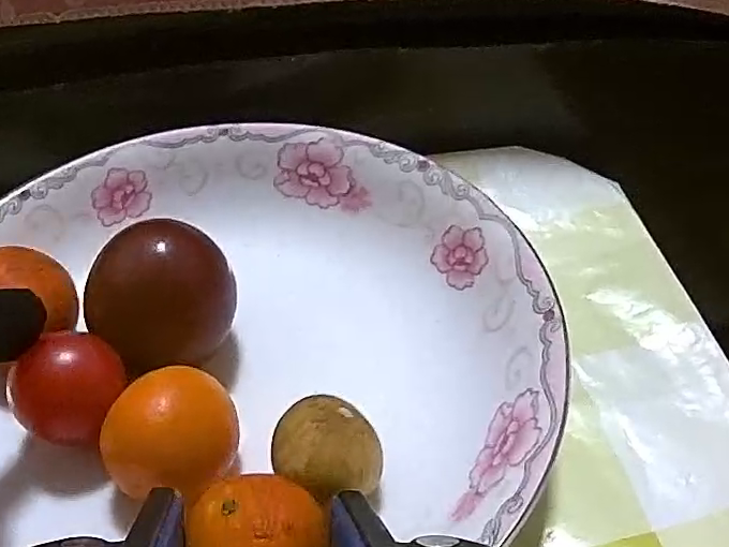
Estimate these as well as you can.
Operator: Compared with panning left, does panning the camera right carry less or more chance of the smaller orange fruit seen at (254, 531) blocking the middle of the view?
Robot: less
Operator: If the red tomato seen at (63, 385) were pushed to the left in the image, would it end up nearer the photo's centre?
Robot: no
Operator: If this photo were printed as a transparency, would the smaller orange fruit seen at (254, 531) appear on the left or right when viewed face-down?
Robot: right
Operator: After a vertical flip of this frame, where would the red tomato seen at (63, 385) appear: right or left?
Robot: left
